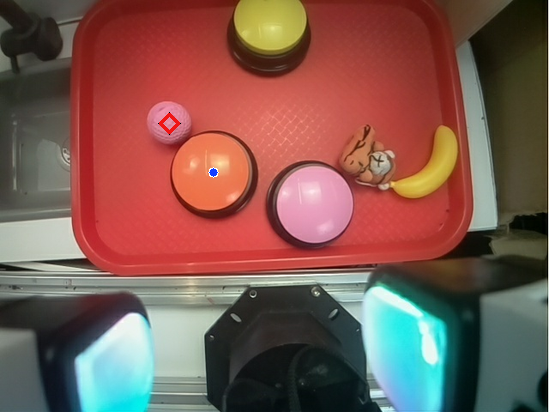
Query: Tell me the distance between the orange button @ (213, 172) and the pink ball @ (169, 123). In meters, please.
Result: Approximately 0.060 meters.
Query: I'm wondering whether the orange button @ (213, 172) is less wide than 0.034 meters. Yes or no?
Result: No.
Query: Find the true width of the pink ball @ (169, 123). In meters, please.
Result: Approximately 0.041 meters.
